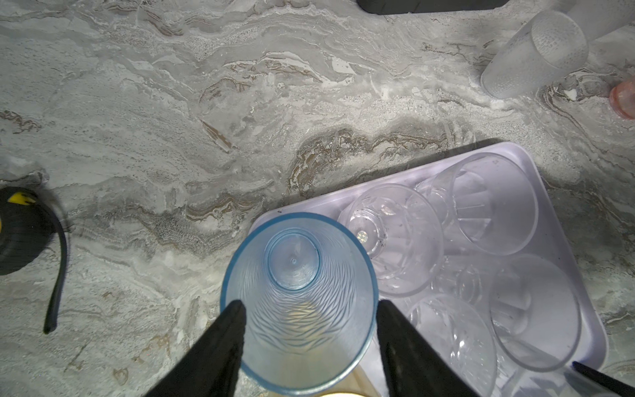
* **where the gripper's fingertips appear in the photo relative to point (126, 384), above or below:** above
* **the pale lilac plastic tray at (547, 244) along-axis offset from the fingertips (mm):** 161
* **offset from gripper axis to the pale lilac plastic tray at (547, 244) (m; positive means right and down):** [0.302, 0.103]
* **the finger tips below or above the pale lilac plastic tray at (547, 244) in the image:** below
